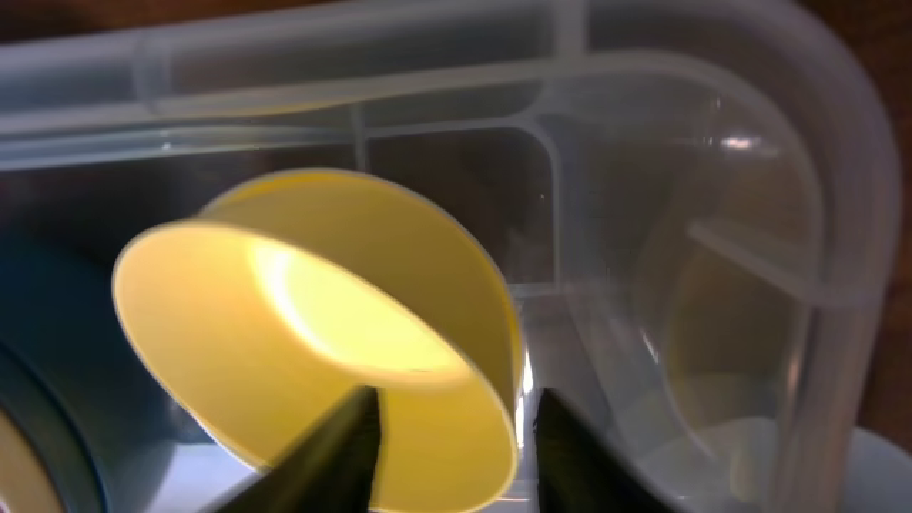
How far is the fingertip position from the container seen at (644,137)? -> Close to 5.1 inches.
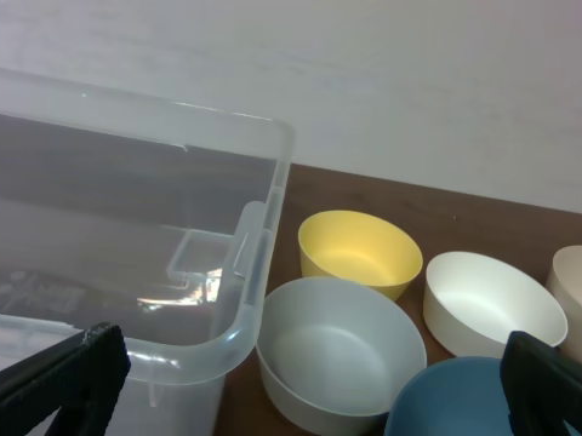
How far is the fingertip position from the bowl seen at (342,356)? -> Close to 8.8 inches.
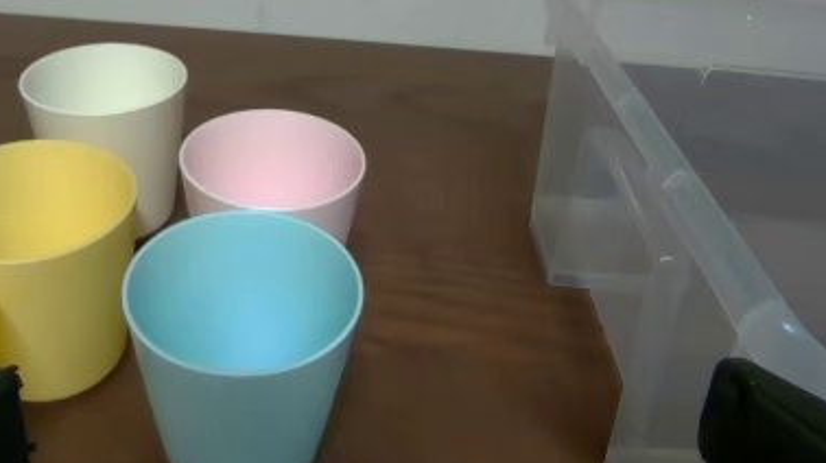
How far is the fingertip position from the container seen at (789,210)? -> Close to 16.3 inches.
